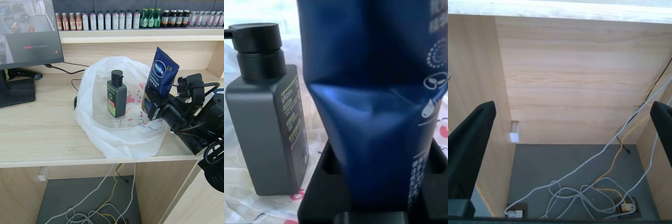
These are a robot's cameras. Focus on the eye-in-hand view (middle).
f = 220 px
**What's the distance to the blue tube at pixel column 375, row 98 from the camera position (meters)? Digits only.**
0.052

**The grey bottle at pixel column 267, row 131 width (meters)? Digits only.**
0.052

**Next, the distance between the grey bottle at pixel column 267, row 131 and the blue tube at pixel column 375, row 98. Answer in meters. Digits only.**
0.117

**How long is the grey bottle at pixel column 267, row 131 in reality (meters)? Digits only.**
0.132

